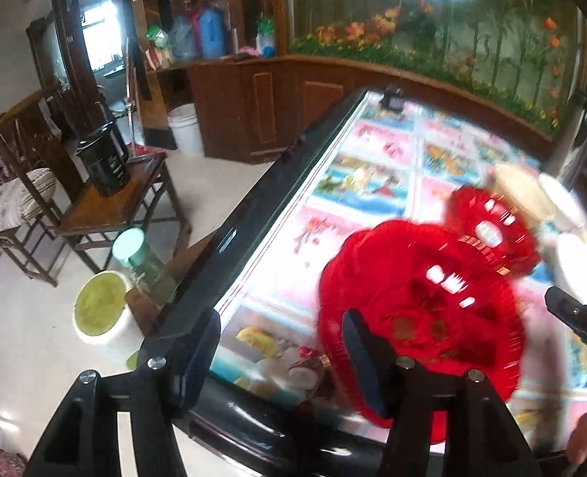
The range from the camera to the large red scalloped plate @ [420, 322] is 20.8 centimeters.
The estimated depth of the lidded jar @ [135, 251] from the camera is 34.0 centimeters.
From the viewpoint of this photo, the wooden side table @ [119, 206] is 70.5 centimeters away.
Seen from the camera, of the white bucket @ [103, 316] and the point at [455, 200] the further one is the white bucket @ [103, 316].
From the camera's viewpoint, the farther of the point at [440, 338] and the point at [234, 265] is the point at [234, 265].
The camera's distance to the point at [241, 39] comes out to 113.6 centimeters.
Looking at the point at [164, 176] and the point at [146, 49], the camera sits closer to the point at [164, 176].
